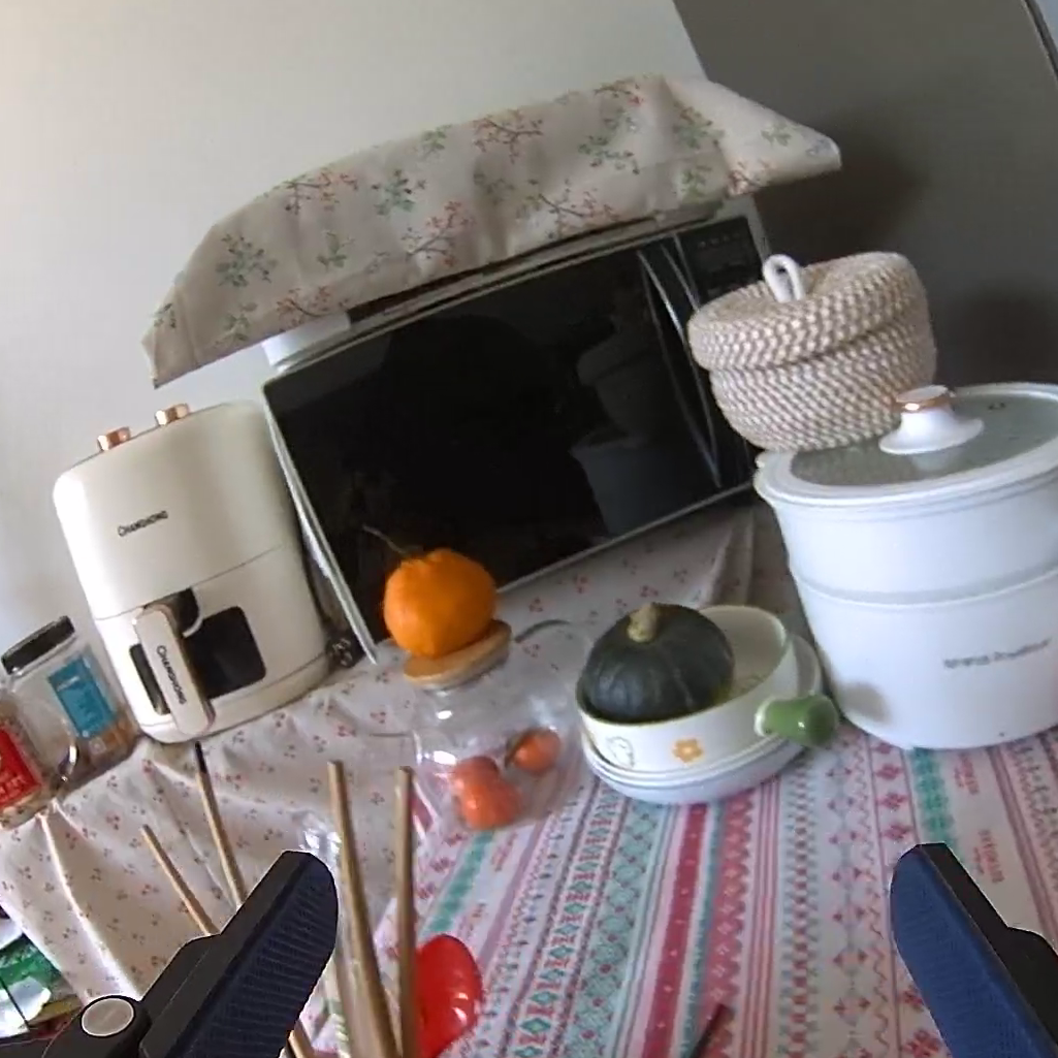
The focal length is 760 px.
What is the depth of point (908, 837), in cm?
40.3
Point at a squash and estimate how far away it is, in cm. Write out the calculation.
Location: (688, 704)
Edges: (585, 663), (734, 663)
Size in pixels = 734 - 585 = 149 px
Real size ≈ 10.0 cm
Distance from the camera = focal length × real size / size in pixels = 760 × 10.0 / 149 = 51.0 cm
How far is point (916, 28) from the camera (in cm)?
49.7
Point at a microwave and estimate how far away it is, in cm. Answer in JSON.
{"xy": [512, 424], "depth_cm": 62.5}
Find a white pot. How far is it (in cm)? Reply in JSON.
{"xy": [937, 613], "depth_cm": 39.7}
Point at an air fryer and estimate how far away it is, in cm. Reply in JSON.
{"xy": [183, 570], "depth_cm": 61.3}
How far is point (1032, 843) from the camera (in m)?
0.359
